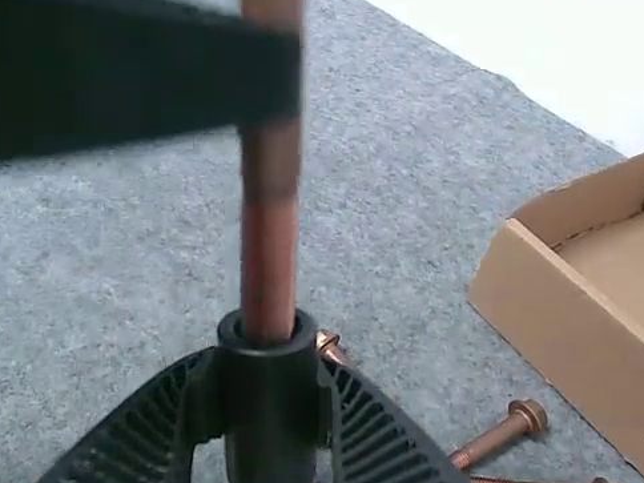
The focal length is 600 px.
Question: what depth is the surface at (499, 459) at
I need it in m. Leave out the unit.
Answer: 0.29

Question: ok so the surface at (632, 250) and the surface at (479, 425), which one is further away from the camera in this shot
Answer: surface at (632, 250)

Question: Depth reading at the surface at (591, 178) (m)? Leave out the unit.
Answer: 0.36

